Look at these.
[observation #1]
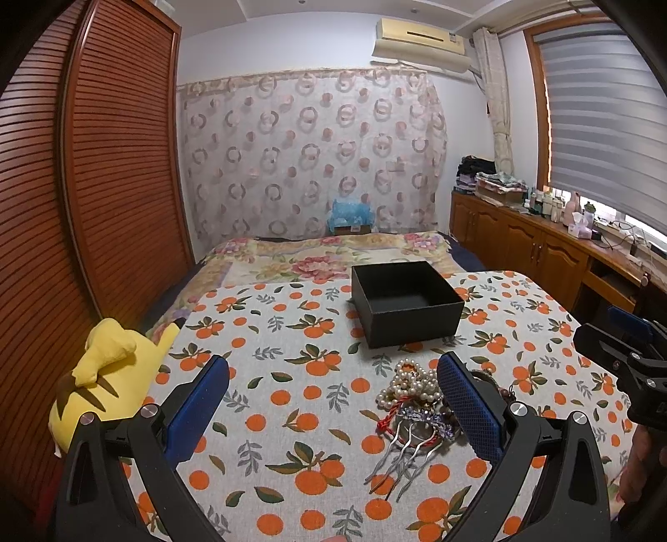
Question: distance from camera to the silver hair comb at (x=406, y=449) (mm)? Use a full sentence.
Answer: The silver hair comb at (x=406, y=449) appears at a camera distance of 193 millimeters.

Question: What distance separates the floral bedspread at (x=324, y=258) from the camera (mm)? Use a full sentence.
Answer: The floral bedspread at (x=324, y=258) has a depth from the camera of 1344 millimeters.

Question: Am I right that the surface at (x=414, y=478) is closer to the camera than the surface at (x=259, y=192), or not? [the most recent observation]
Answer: yes

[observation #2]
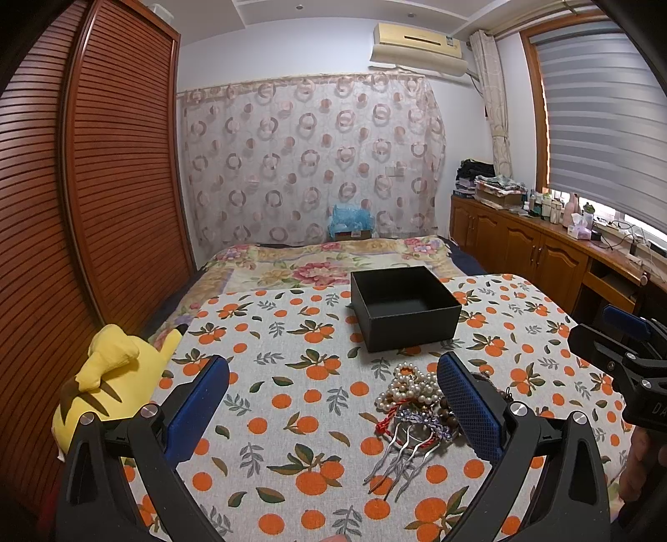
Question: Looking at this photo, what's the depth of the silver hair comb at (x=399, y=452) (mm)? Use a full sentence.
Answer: The distance between the lens and the silver hair comb at (x=399, y=452) is 192 millimeters.

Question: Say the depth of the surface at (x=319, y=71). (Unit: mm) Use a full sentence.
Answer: In camera coordinates, the surface at (x=319, y=71) has a depth of 1623 millimeters.

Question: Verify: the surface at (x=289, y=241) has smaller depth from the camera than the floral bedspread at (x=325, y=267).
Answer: no

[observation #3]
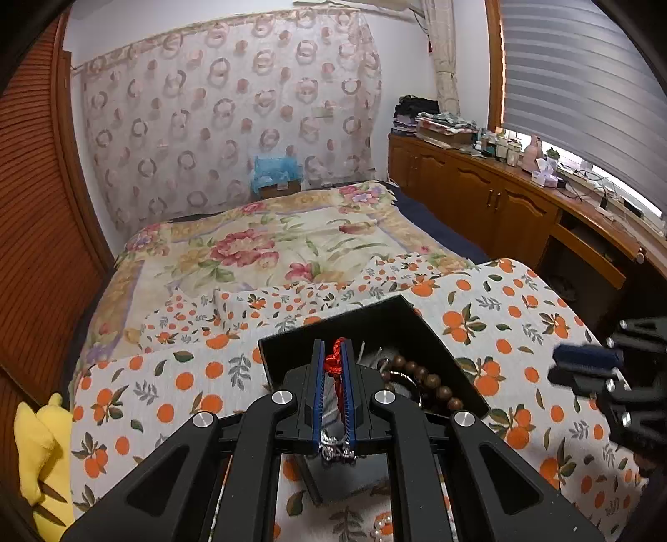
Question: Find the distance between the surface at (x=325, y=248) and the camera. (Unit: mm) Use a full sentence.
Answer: The surface at (x=325, y=248) sits 913 millimeters from the camera.

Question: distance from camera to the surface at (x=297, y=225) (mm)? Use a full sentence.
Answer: From the lens, the surface at (x=297, y=225) is about 1066 millimeters away.

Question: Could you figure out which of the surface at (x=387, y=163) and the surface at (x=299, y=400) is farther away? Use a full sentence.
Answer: From the camera's viewpoint, the farther of the surface at (x=387, y=163) and the surface at (x=299, y=400) is the surface at (x=387, y=163).

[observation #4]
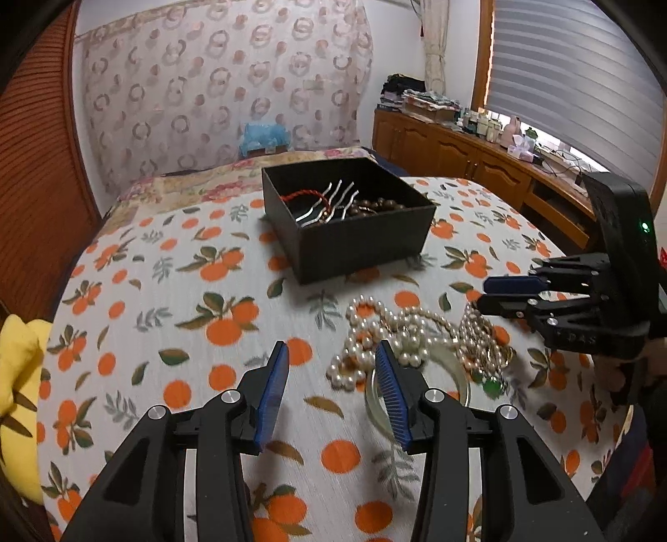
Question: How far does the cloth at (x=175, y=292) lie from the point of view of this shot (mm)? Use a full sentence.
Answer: The z-distance from the camera to the cloth at (x=175, y=292) is 193 millimeters.

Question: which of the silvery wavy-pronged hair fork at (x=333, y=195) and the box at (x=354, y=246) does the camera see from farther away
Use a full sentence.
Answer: When the silvery wavy-pronged hair fork at (x=333, y=195) and the box at (x=354, y=246) are compared by camera distance, the farther is the silvery wavy-pronged hair fork.

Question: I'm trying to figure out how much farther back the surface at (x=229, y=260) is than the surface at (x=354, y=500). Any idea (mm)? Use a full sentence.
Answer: The distance from the camera to the surface at (x=229, y=260) exceeds that to the surface at (x=354, y=500) by 124 millimeters.

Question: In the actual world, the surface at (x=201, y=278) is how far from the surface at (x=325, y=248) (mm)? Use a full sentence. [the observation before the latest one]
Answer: The direct distance between the surface at (x=201, y=278) and the surface at (x=325, y=248) works out to 452 millimeters.

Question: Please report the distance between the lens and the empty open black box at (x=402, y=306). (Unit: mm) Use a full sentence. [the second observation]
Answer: From the lens, the empty open black box at (x=402, y=306) is about 411 millimeters away.

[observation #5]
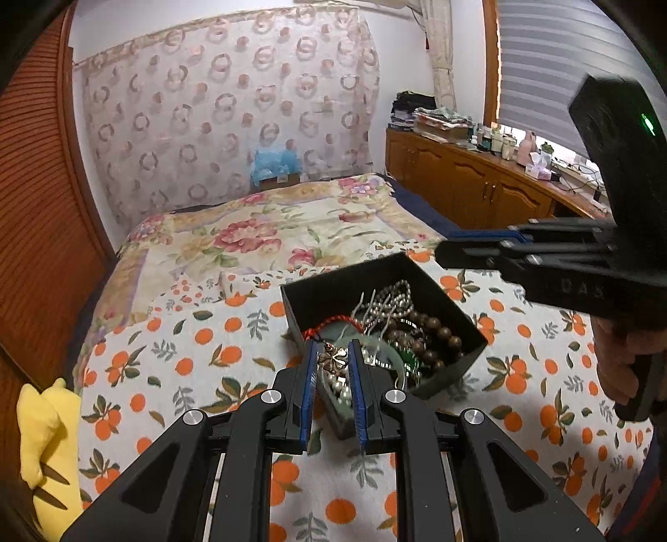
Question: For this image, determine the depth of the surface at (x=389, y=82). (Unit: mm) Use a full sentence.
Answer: In this image, the depth of the surface at (x=389, y=82) is roughly 1632 millimeters.

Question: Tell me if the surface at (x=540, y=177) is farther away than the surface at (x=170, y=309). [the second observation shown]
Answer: yes

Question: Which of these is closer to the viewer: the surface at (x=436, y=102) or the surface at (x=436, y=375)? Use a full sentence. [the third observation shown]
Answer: Weighing the surface at (x=436, y=102) against the surface at (x=436, y=375) for camera distance, the nearer is the surface at (x=436, y=375).

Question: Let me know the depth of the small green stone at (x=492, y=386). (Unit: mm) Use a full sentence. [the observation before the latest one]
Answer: Judging by eye, the small green stone at (x=492, y=386) is 150 millimeters from the camera.

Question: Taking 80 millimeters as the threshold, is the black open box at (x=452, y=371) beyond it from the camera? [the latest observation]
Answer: yes

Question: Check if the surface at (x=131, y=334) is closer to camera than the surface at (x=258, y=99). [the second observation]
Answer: yes

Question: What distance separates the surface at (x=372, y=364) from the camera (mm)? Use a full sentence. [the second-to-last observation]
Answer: Looking through the camera, the surface at (x=372, y=364) is about 152 millimeters away.

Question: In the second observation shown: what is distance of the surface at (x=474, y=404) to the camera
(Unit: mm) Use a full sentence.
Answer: The surface at (x=474, y=404) has a depth from the camera of 73 millimeters.

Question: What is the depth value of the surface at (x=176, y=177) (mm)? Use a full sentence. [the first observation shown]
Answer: Along the camera's viewing axis, the surface at (x=176, y=177) is 1043 millimeters out.

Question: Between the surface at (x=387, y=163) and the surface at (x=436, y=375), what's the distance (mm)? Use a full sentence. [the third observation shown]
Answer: The segment joining the surface at (x=387, y=163) and the surface at (x=436, y=375) has a length of 2233 millimeters.

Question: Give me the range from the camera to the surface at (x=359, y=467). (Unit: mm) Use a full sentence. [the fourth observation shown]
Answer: The z-distance from the camera to the surface at (x=359, y=467) is 115 millimeters.

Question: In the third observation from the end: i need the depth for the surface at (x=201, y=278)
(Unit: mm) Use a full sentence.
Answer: The surface at (x=201, y=278) lies at roughly 803 millimeters from the camera.

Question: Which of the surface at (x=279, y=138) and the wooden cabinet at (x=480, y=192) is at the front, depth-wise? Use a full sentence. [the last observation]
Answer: Depth-wise, of the surface at (x=279, y=138) and the wooden cabinet at (x=480, y=192), the nearer is the wooden cabinet at (x=480, y=192).

